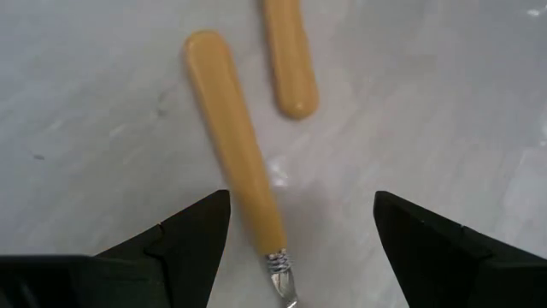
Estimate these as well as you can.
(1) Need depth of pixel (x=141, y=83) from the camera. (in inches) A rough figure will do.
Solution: approximately 5 in
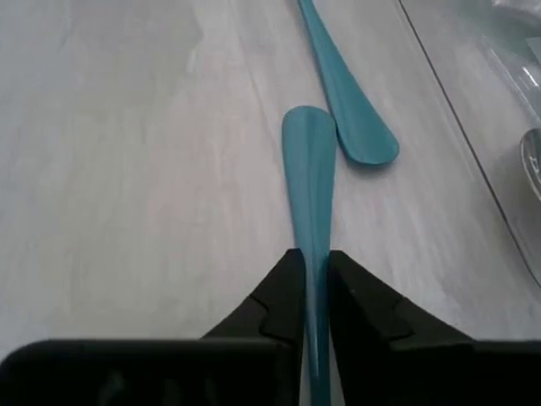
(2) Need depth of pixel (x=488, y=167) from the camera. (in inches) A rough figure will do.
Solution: approximately 5 in
